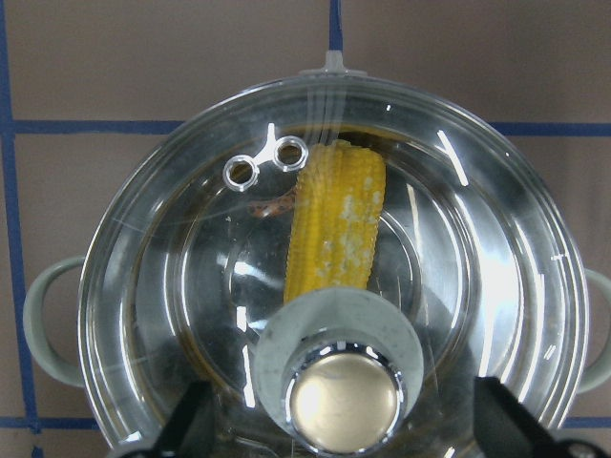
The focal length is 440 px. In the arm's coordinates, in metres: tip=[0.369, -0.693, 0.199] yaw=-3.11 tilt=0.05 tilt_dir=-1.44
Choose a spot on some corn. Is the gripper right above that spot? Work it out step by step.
Corn: at (342, 180)
Where the gripper would land: (340, 388)
Gap right in the picture ≈ 0.008 m
Gap up in the picture ≈ 0.079 m
Picture right, in the arm's axes = (cos(yaw), sin(yaw)) = (cos(-3.11), sin(-3.11)) = (-1.000, -0.032)
Picture up, in the arm's axes = (-sin(yaw), cos(yaw)) = (0.032, -1.000)
Move = gap right · picture right + gap up · picture up = 0.008 · (-1.000, -0.032) + 0.079 · (0.032, -1.000) = (-0.005, -0.079) m
Goal = tip + move = (0.369, -0.693) + (-0.005, -0.079) = (0.364, -0.772) m
Length of the move = √((-0.005)² + (-0.079)²) = 0.079 m
Lined up (within 0.02 m)? 0.079 ≥ 0.02, so no
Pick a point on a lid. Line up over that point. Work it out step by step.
Lid: at (456, 242)
Where the gripper would land: (340, 388)
Gap right in the picture ≈ 0.083 m
Gap up in the picture ≈ 0.039 m
Picture right, in the arm's axes = (cos(yaw), sin(yaw)) = (cos(-3.11), sin(-3.11)) = (-1.000, -0.032)
Picture up, in the arm's axes = (-sin(yaw), cos(yaw)) = (0.032, -1.000)
Move = gap right · picture right + gap up · picture up = 0.083 · (-1.000, -0.032) + 0.039 · (0.032, -1.000) = (-0.082, -0.042) m
Goal = tip + move = (0.369, -0.693) + (-0.082, -0.042) = (0.287, -0.735) m
Length of the move = √((-0.082)² + (-0.042)²) = 0.092 m
Lined up before the move (within 0.02 m)? 0.092 ≥ 0.02, so no
